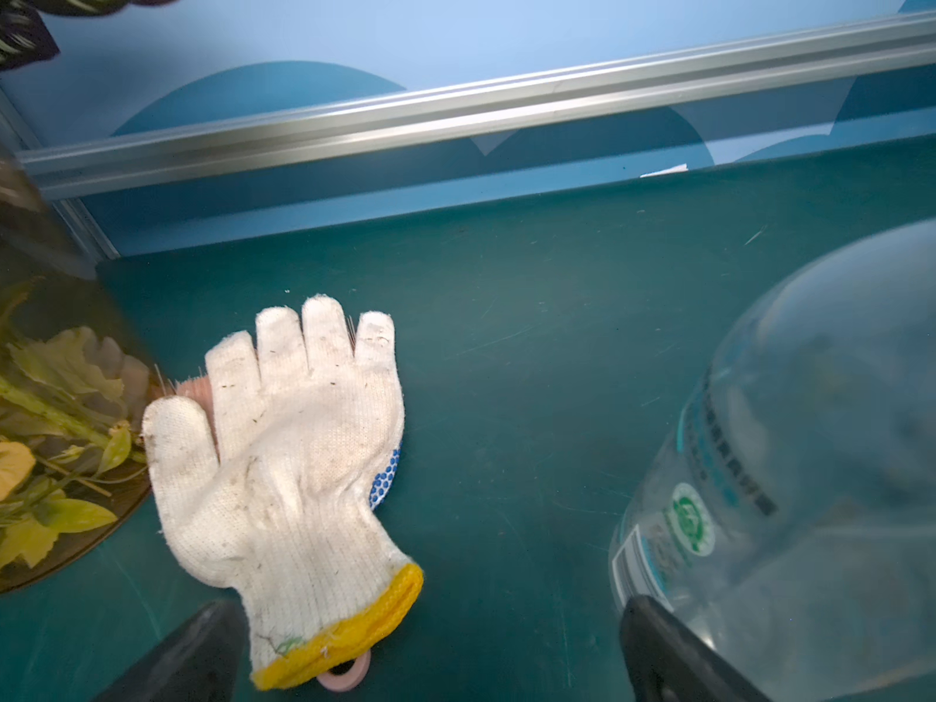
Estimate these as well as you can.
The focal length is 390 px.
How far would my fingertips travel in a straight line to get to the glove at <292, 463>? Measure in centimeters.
10.7 cm
